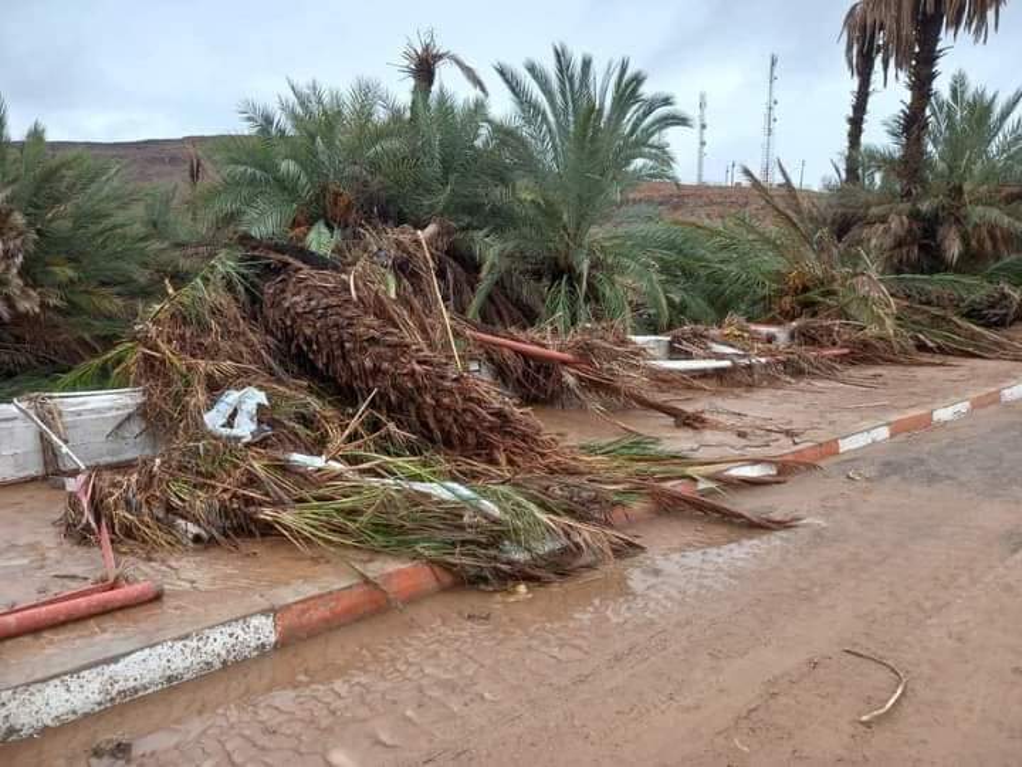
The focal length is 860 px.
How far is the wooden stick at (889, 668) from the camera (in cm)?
294.0
